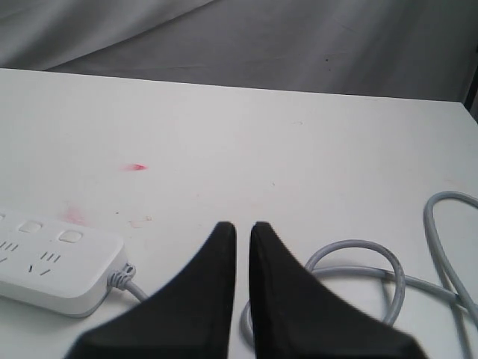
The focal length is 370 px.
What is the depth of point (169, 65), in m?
1.262
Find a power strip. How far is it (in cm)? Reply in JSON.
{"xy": [57, 265], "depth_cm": 29.5}
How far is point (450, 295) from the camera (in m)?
0.314
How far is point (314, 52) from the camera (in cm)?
119.5
